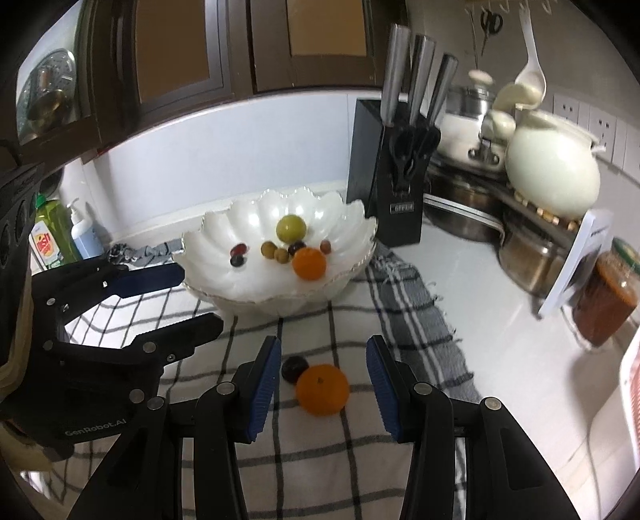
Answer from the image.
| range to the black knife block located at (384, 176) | 32 centimetres |
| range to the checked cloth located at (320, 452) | 17 centimetres |
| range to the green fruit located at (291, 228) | 37 centimetres |
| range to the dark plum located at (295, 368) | 22 centimetres |
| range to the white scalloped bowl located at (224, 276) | 34 centimetres |
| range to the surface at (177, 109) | 41 centimetres |
